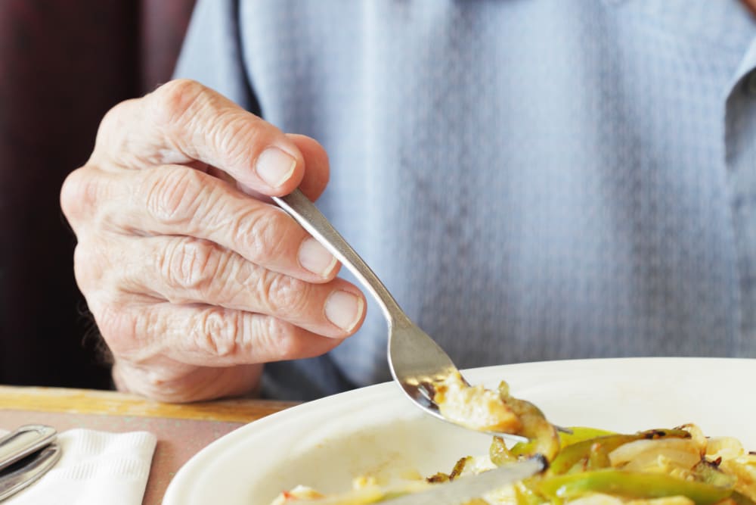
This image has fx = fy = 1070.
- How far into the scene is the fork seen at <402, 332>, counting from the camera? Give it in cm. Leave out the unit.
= 35.3
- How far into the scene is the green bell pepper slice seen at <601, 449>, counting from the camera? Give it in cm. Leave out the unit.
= 31.8
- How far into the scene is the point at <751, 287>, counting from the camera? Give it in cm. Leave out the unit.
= 50.8
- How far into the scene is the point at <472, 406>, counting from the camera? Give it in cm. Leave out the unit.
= 32.6
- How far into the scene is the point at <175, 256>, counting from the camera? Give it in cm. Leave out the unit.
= 38.9
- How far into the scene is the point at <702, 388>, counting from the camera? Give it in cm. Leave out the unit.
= 37.9
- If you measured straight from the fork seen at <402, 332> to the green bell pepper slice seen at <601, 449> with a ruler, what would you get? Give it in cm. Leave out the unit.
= 7.5
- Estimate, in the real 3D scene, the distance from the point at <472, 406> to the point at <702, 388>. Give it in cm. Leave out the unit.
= 10.1
